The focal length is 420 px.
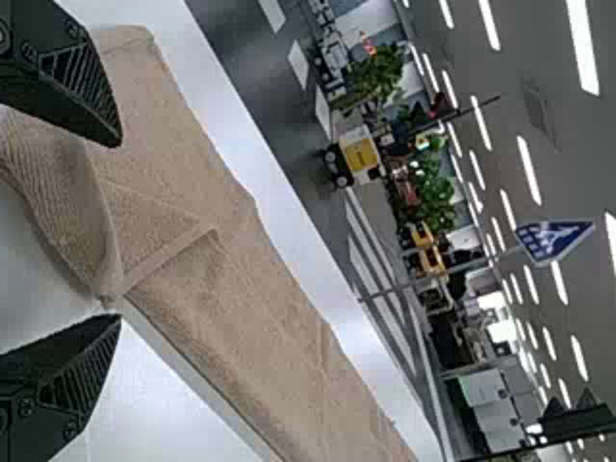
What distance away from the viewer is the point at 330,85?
9171 mm

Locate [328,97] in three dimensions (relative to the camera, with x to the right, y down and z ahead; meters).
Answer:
(0.412, -2.839, 8.874)

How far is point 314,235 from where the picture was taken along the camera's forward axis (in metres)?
0.67

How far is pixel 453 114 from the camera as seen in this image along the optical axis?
655.6 cm

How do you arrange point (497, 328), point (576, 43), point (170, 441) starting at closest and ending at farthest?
point (170, 441)
point (576, 43)
point (497, 328)

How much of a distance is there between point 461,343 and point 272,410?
9674mm

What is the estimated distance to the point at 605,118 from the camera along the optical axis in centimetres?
389.7

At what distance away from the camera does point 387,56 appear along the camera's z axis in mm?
9194

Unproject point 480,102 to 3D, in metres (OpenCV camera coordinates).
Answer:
(3.233, -2.421, 8.078)

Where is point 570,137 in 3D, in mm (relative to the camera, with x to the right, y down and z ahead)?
(2888, -1033, 4785)

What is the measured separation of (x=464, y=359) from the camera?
352.54 inches

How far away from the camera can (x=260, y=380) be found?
328 mm

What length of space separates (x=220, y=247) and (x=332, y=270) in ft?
1.20

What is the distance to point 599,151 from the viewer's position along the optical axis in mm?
4263

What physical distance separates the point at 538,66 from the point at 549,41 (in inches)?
21.35

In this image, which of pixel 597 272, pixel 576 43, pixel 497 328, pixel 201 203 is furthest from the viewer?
pixel 497 328

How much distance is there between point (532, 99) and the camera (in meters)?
5.36

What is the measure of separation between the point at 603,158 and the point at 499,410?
212.08 inches

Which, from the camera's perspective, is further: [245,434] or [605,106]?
[605,106]

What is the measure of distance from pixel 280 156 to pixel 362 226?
2.96 metres

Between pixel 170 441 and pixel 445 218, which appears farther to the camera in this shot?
pixel 445 218

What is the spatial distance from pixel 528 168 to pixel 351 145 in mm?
3129

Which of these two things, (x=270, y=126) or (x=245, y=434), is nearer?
(x=245, y=434)
